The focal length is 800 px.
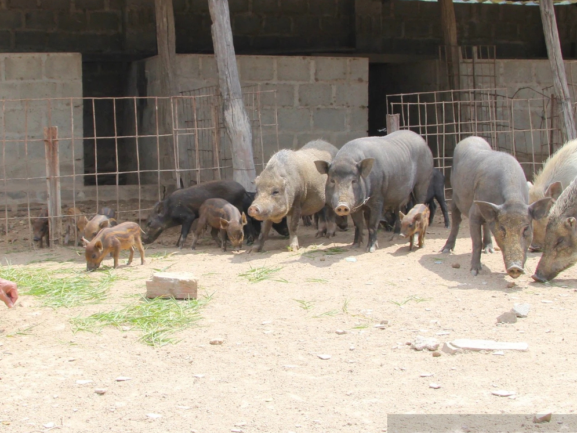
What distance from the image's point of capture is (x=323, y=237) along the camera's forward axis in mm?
8469

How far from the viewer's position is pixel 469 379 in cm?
391

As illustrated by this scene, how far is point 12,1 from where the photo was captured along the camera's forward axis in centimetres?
1095

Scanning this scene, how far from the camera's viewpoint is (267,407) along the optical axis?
357cm

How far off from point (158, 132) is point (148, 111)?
127 centimetres

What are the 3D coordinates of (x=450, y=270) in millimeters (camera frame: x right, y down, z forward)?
(1297, 429, 6551)

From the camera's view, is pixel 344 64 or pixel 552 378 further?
pixel 344 64

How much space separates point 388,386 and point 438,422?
496mm

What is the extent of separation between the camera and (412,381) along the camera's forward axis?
3.89m

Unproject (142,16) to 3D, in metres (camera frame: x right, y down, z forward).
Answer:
(-2.15, -2.94, 11.52)

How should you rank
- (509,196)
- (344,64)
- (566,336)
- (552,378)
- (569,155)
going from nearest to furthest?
(552,378) → (566,336) → (509,196) → (569,155) → (344,64)

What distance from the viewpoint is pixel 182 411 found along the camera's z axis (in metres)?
3.52

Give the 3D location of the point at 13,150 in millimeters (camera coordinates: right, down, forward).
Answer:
(-3214, -775, 9177)

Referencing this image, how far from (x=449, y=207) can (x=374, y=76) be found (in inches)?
170

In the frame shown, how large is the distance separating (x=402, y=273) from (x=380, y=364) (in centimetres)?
237

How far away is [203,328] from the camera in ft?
15.8

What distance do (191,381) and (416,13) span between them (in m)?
10.4

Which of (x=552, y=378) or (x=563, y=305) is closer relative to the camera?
(x=552, y=378)

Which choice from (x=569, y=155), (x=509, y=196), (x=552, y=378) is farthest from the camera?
(x=569, y=155)

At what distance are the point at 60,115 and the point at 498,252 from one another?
5280 mm

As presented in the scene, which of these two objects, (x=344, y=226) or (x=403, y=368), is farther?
(x=344, y=226)

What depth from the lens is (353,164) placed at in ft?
24.3

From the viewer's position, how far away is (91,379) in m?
3.89
